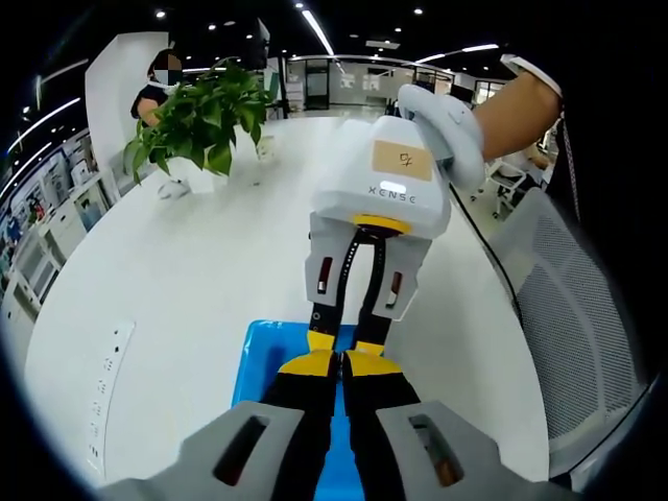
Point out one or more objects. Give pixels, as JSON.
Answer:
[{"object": "mesh chair", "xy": [575, 314]}]

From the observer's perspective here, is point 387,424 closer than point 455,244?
Yes

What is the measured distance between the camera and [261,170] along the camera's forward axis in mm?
589

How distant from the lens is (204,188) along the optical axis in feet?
1.615

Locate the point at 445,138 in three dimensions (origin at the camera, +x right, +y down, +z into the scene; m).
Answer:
(0.050, -0.053, 0.086)

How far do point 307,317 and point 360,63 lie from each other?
252.02 inches

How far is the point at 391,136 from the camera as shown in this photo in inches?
3.38

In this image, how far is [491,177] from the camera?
5.329 ft

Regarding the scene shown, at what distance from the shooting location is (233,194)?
48.3 centimetres

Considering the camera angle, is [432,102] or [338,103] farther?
[338,103]

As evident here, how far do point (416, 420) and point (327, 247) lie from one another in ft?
0.404

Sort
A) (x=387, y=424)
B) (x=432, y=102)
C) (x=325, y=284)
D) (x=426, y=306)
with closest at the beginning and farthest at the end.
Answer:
(x=387, y=424)
(x=432, y=102)
(x=325, y=284)
(x=426, y=306)

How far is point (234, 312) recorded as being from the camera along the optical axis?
0.253 m

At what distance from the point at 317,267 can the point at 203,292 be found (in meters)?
0.219

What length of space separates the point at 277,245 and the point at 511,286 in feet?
1.288

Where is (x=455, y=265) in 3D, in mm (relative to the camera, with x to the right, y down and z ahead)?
(188, 24, 319)

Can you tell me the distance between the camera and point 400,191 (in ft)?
0.274

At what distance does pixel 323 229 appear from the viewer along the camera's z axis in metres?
0.153
